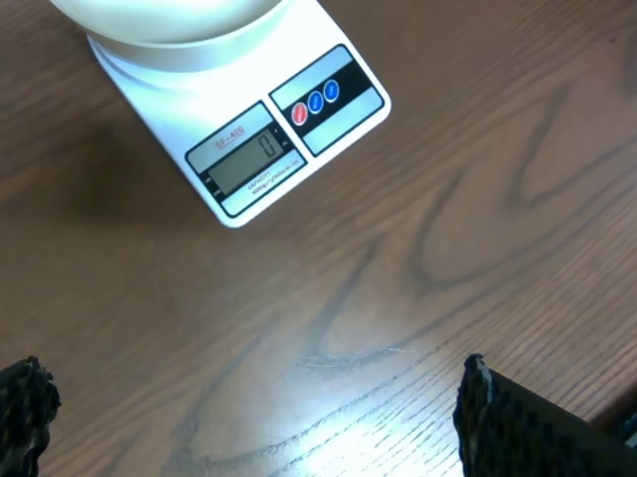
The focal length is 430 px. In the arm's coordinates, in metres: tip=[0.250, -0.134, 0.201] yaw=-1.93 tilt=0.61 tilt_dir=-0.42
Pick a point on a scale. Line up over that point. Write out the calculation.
Scale: pixel (251, 119)
Where the gripper would land: (245, 332)
Gap right in the image ≈ 0.002 m
Gap up in the image ≈ 0.145 m
Image right, in the arm's axes = (cos(yaw), sin(yaw)) = (cos(-1.93), sin(-1.93)) = (-0.352, -0.936)
Image up, in the arm's axes = (-sin(yaw), cos(yaw)) = (0.936, -0.352)
Move = gap right · image right + gap up · image up = 0.002 · (-0.352, -0.936) + 0.145 · (0.936, -0.352) = (0.135, -0.053) m
New position = tip + move = (0.250, -0.134) + (0.135, -0.053) = (0.385, -0.187) m
Distance to move = √(0.135² + (-0.053)²) = 0.145 m
Lined up already (within 0.02 m)? 0.145 ≥ 0.02, so no
